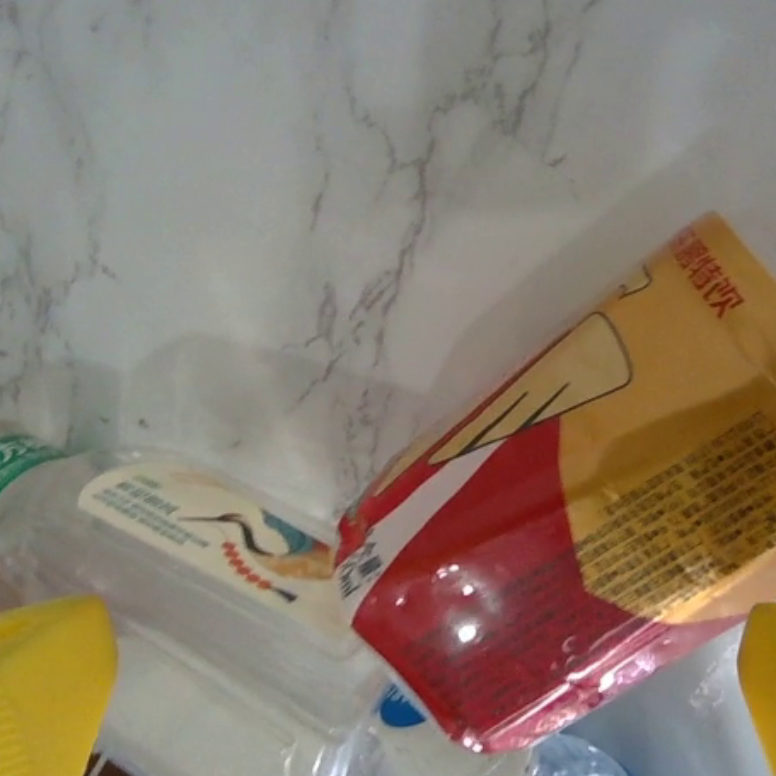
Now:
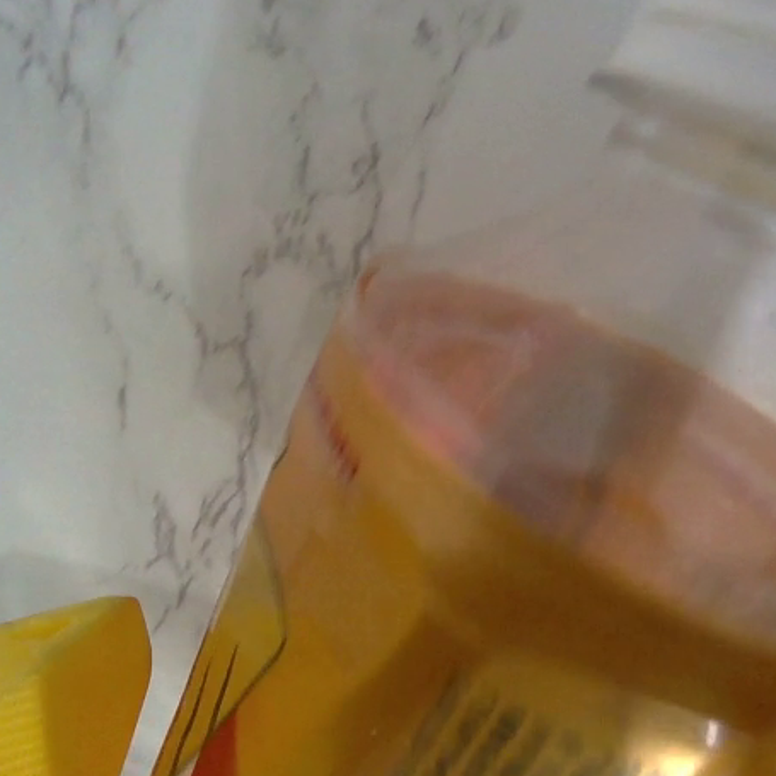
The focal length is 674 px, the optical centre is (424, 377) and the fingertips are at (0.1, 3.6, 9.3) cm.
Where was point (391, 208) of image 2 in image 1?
[552, 67]
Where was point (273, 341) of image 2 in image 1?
[446, 163]
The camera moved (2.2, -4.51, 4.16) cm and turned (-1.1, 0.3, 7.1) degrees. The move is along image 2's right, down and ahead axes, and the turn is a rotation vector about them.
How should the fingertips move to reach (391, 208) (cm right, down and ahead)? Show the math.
Match in image 1: (552, 67)
Lens distortion: small
With the camera's turn undone = (552, 67) rotated by (1.1, -0.3, -7.1) degrees = (509, 38)
Disparity in y = 38 - 208 = -170 px
Pixels from centre = 38 - 377 = -339 px
Depth = (focal length × move down - pixels from centre × move ahead) / disparity = (674 × (-4.51) - (-339) × 4.16) / (-170) = (-3039.74 - (-1410.24)) / (-170) = -1629.5 / (-170) = 9.6 cm
Right of the camera = (x - centre x) × depth / focal length = (391 - 424) × 9.6 / 674 = -0.5 cm
Down from the camera = (y - centre y) × depth / focal length = (208 - 377) × 9.6 / 674 = -2.4 cm
From the fingertips = (right, down, depth) - fingertips = (-0.5, -2.4, 9.6) - (0.1, 3.6, 9.3) = (-0.6, -6.0, 0.3) cm
Is that point where the fingertips would close? no
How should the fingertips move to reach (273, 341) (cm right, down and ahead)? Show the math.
Match in image 1: (446, 163)
Lens distortion: small
With the camera's turn undone = (446, 163) rotated by (1.1, -0.3, -7.1) degrees = (415, 148)
Disparity in y = 148 - 341 = -193 px
Pixels from centre = 148 - 377 = -229 px
Depth = (focal length × move down - pixels from centre × move ahead) / disparity = (674 × (-4.51) - (-229) × 4.16) / (-193) = (-3039.74 - (-952.64)) / (-193) = -2087.1 / (-193) = 10.8 cm
Right of the camera = (x - centre x) × depth / focal length = (273 - 424) × 10.8 / 674 = -2.4 cm
Down from the camera = (y - centre y) × depth / focal length = (341 - 377) × 10.8 / 674 = -0.6 cm
From the fingertips = (right, down, depth) - fingertips = (-2.4, -0.6, 10.8) - (0.1, 3.6, 9.3) = (-2.5, -4.2, 1.5) cm
Is that point where the fingertips would close? no
